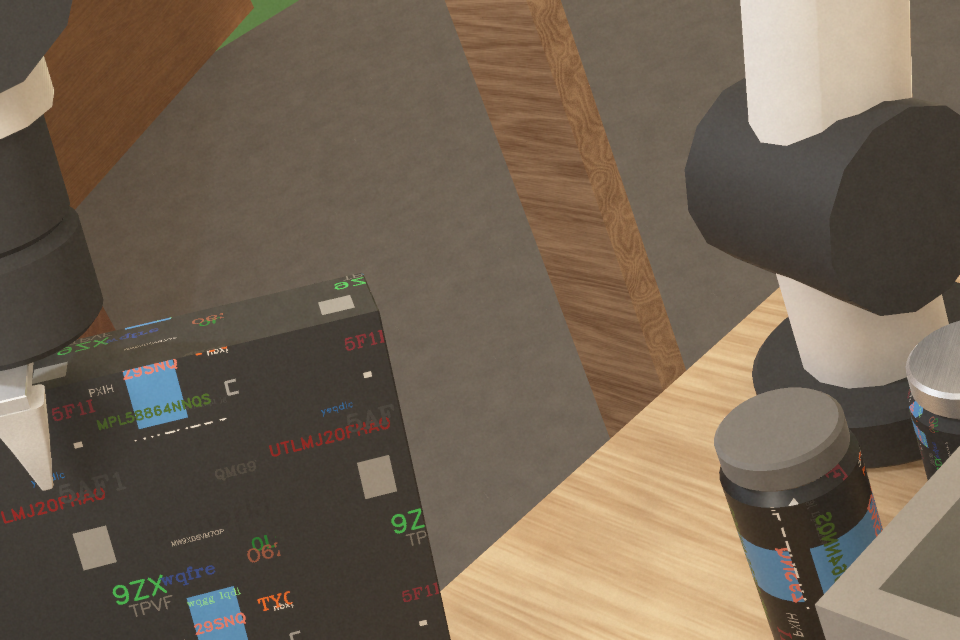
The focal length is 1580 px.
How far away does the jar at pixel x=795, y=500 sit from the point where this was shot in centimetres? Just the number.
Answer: 65.9
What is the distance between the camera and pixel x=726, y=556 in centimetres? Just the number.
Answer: 82.7
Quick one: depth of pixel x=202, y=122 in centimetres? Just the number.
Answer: 474.1
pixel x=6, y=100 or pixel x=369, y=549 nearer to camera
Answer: pixel x=6, y=100
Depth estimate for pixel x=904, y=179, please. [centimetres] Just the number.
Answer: 77.5
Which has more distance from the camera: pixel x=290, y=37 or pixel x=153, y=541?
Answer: pixel x=290, y=37
